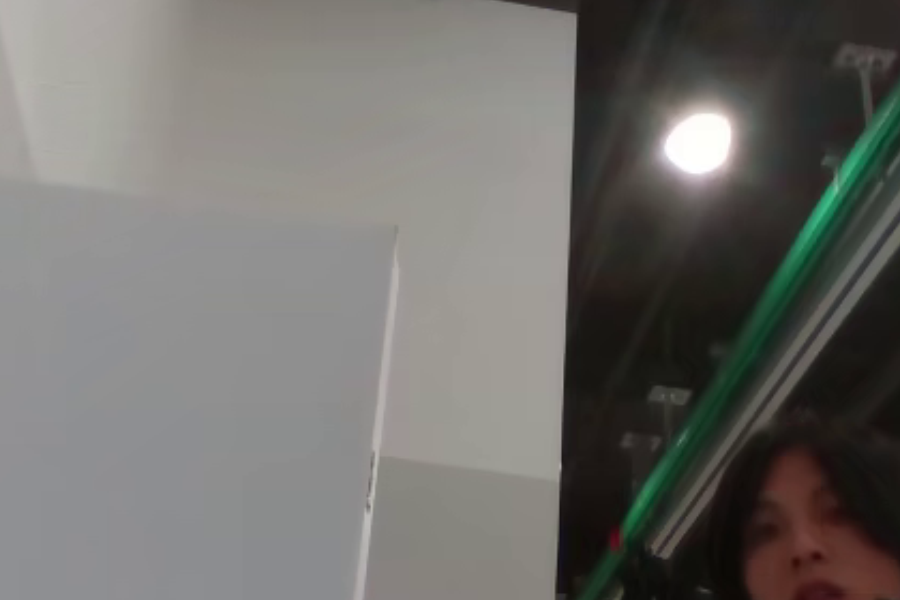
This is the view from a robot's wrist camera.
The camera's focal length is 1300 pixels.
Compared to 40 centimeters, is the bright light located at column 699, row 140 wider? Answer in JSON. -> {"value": false}
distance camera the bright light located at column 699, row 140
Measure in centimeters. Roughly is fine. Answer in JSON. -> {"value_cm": 373}
